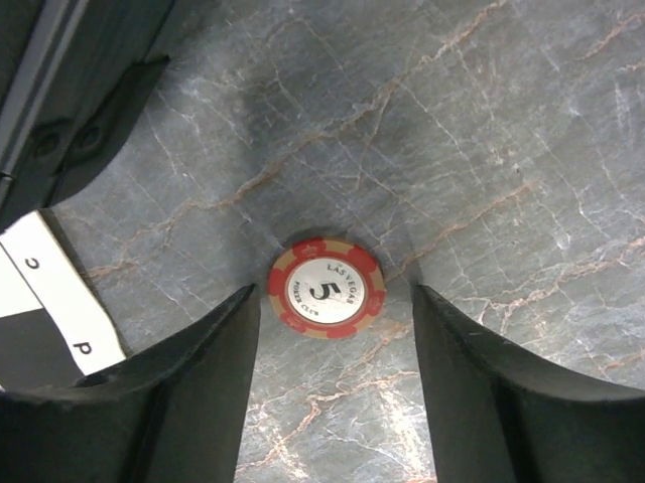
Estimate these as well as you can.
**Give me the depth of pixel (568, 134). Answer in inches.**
Pixel (568, 134) sits about 4.8 in away.

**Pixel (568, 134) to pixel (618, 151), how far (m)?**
My estimate is 0.016 m.

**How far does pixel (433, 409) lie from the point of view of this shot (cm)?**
Approximately 11.2 cm.

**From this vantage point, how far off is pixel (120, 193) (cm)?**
It's about 14.0 cm away.

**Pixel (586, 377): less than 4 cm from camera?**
no

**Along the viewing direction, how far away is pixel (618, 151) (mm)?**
Pixel (618, 151) sits about 123 mm away.

